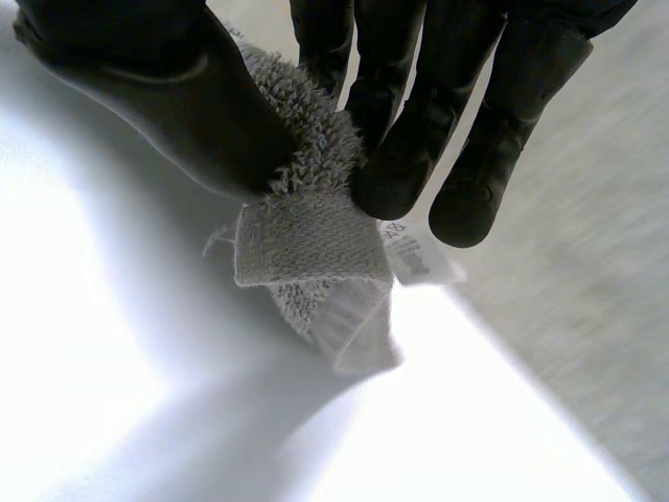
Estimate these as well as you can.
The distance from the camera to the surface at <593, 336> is 55 cm.
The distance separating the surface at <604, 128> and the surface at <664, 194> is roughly 10 cm.
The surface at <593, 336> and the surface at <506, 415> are 18 cm apart.
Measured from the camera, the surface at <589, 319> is 55 cm away.
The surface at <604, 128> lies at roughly 51 cm from the camera.
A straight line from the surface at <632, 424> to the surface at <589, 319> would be 14 cm long.
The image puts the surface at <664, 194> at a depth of 49 cm.
